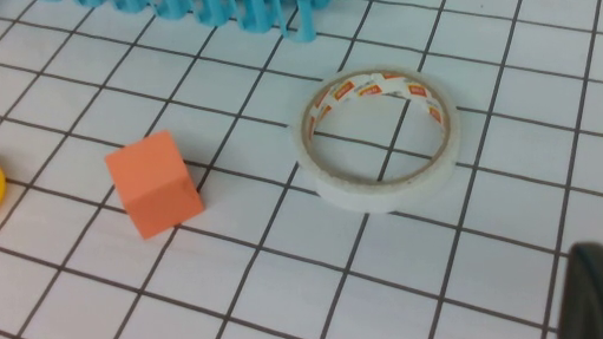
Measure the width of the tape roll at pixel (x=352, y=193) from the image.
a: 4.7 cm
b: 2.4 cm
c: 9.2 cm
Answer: c
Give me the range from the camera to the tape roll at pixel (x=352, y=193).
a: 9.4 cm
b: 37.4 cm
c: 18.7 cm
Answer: b
